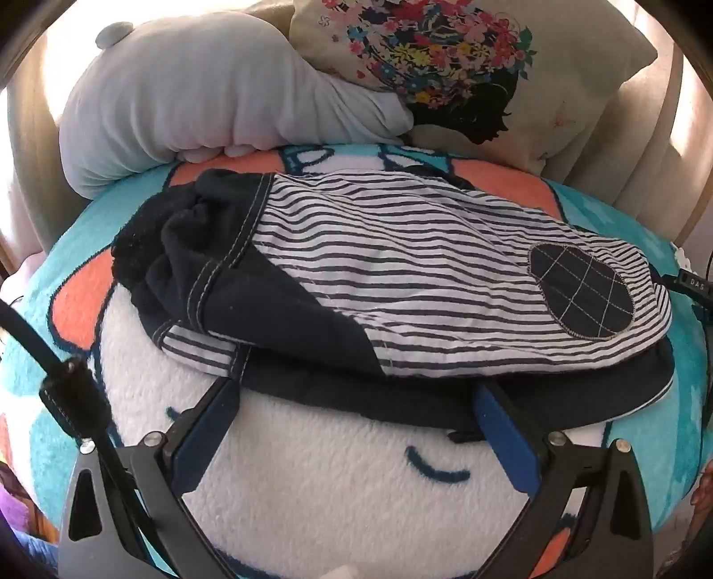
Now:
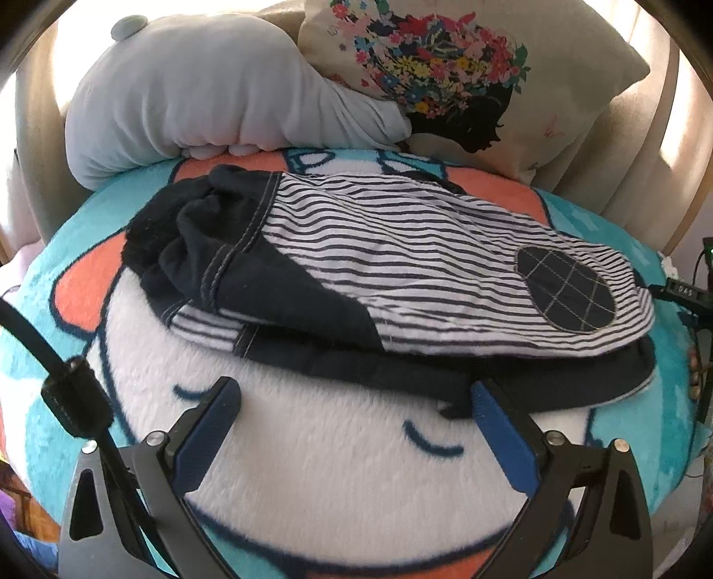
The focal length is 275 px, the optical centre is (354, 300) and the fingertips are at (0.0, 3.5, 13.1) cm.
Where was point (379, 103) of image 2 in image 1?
[378, 95]
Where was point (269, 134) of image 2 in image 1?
[264, 133]
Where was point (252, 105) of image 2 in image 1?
[244, 104]
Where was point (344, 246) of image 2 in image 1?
[341, 255]
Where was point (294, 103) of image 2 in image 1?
[288, 99]
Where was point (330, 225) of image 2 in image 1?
[325, 231]
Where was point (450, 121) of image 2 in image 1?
[454, 111]
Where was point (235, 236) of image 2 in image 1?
[223, 249]
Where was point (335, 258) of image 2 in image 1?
[331, 268]
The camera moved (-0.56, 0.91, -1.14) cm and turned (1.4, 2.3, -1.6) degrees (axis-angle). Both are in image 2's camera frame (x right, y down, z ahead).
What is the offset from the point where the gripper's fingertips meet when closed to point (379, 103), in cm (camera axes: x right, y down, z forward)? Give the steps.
Match in image 1: (378, 95)
Lens distortion: too large to triangulate
Depth ≈ 22.6 cm
Right of the camera ≈ 2.6 cm
Down from the camera ≈ -20.0 cm
From the fingertips = (right, down, depth) - fingertips = (2.6, -20.0, 22.6) - (0.0, 3.5, 13.1) = (2.6, -23.5, 9.5) cm
Between the fingers? no
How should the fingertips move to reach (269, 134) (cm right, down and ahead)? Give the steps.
Match in image 1: (264, 133)
Lens distortion: noticeable, but triangulation still works here
Without the rotation = (264, 133) rotated by (-1.4, -2.3, 1.6) degrees = (258, 137)
Shift in x = 258 - 269 = -11 px
Pixels from centre = 258 - 354 = -96 px
Depth = (focal length × move right - pixels from centre × move ahead) / shift = (275 × (-0.56) - (-96) × (-1.14)) / (-11) = (-154 - 109.44) / (-11) = -263.44 / (-11) = 23.9 cm
Right of the camera ≈ -8.9 cm
Down from the camera ≈ -17.3 cm
From the fingertips = (right, down, depth) - fingertips = (-8.9, -17.3, 23.9) - (0.0, 3.5, 13.1) = (-8.9, -20.8, 10.8) cm
Between the fingers? no
